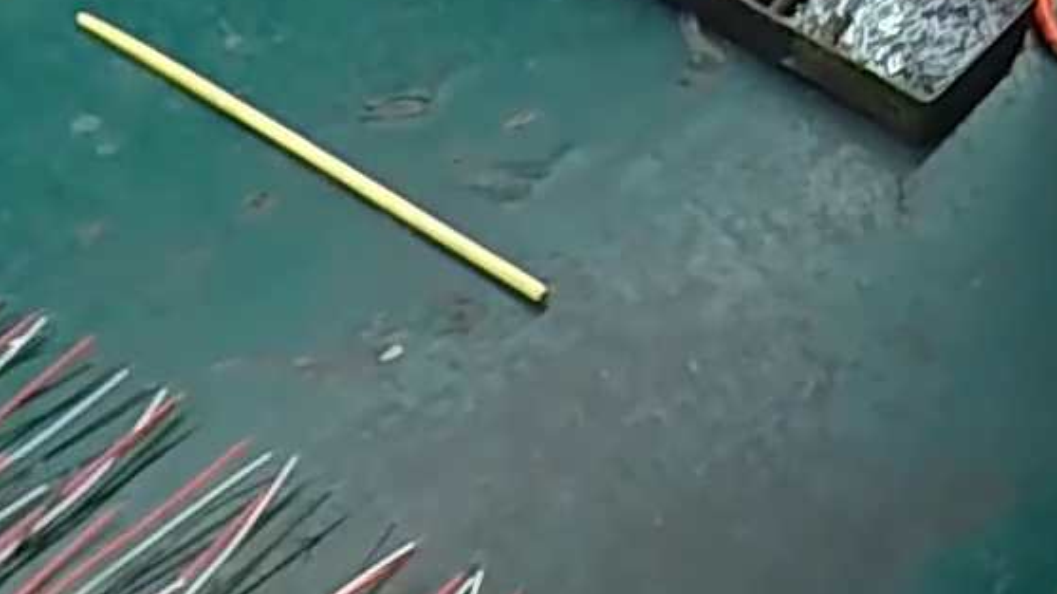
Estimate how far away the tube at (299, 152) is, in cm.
39.6
